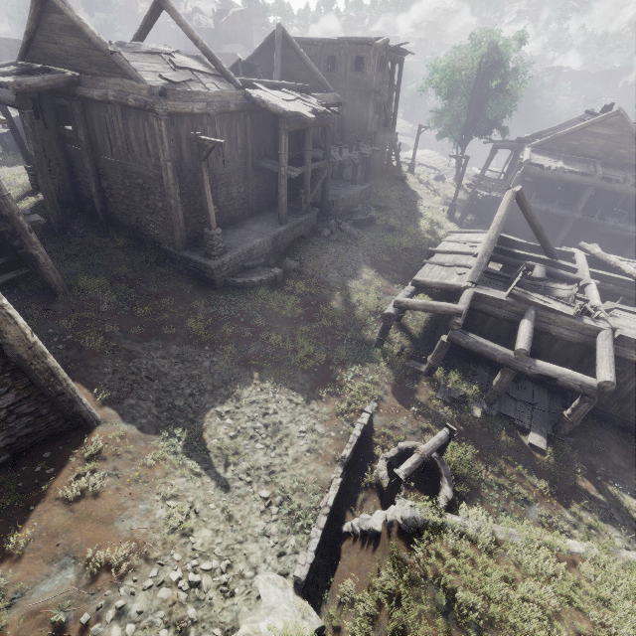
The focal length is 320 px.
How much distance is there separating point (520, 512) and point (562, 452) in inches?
126

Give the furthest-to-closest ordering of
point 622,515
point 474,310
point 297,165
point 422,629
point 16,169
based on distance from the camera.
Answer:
point 16,169 → point 297,165 → point 474,310 → point 622,515 → point 422,629

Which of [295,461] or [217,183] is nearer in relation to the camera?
[295,461]

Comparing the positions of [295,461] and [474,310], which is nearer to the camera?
[295,461]

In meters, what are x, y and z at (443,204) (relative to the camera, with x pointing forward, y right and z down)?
(29.55, 11.68, -10.57)

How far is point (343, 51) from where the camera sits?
2388cm

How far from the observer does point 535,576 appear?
504 centimetres

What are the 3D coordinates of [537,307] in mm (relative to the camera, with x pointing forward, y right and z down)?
(11719, 8075, -385)

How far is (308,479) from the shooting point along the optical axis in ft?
28.9

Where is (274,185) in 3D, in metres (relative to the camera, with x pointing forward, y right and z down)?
(19.09, -2.60, -7.97)

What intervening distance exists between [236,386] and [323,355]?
3636 millimetres

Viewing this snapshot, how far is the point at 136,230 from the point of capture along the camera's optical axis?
15.3m

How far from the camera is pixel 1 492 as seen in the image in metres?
5.88

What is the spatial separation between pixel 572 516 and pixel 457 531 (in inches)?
239

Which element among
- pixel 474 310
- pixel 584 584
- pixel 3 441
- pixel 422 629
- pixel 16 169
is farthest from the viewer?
pixel 16 169

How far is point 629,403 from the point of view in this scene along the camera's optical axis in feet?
37.0

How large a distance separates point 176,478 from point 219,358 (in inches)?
178

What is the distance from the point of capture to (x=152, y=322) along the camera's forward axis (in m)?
11.8

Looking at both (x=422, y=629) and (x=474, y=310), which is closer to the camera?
(x=422, y=629)

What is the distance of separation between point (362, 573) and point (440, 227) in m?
24.2

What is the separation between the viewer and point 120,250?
1466 centimetres

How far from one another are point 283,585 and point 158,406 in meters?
5.71

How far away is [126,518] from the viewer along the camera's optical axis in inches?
240
